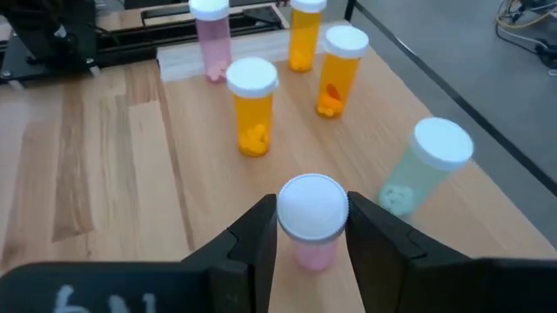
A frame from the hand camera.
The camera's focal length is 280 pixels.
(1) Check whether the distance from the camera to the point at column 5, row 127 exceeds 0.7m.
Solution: nope
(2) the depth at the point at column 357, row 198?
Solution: roughly 9.9cm
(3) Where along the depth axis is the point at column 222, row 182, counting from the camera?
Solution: roughly 17.6cm
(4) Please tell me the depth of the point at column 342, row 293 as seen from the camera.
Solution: roughly 14.2cm
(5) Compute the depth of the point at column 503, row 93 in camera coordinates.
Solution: roughly 185.7cm
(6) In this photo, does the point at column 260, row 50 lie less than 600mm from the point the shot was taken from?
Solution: yep
